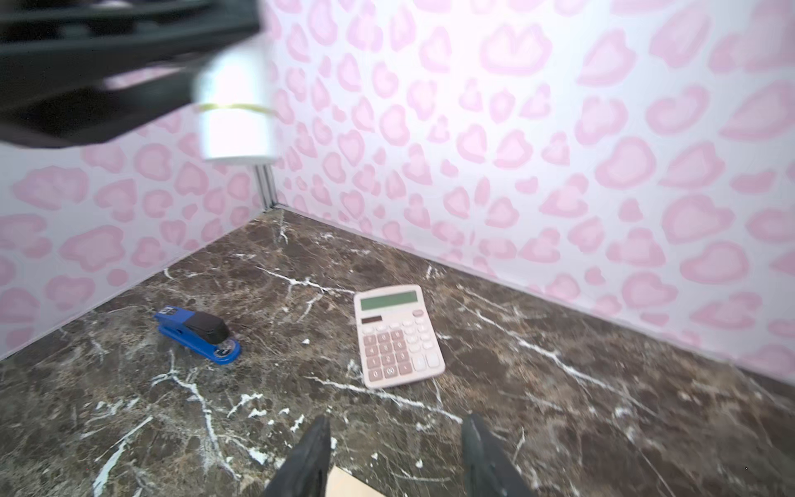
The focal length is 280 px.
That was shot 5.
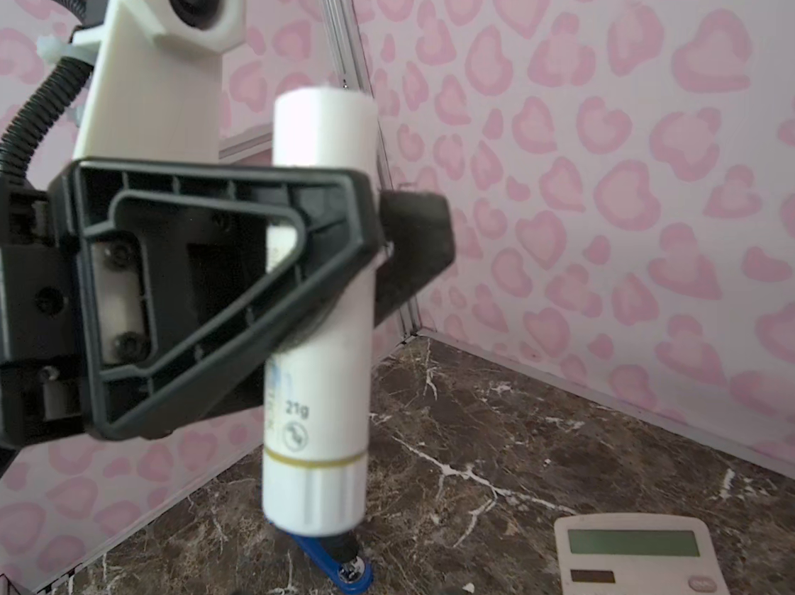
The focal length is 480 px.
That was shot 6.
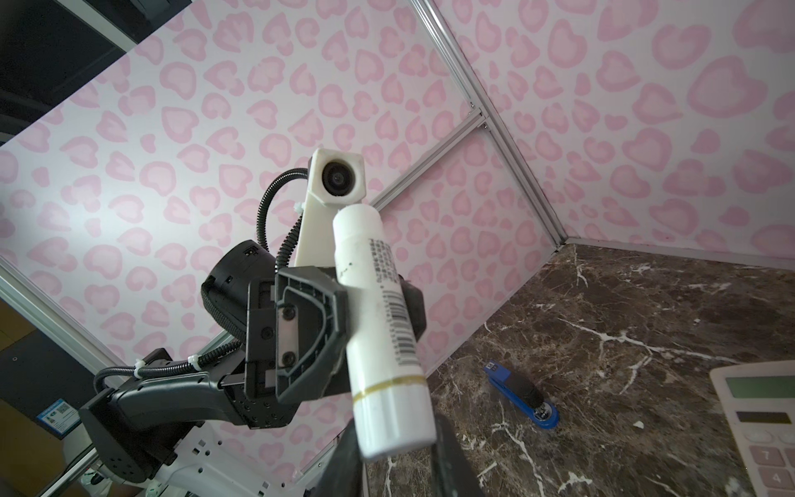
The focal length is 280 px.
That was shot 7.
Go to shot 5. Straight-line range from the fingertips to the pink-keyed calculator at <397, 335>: 34.6 centimeters.
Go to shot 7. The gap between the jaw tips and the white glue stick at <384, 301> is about 3.4 centimeters.
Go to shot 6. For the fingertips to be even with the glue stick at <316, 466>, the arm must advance 1.4 centimeters.
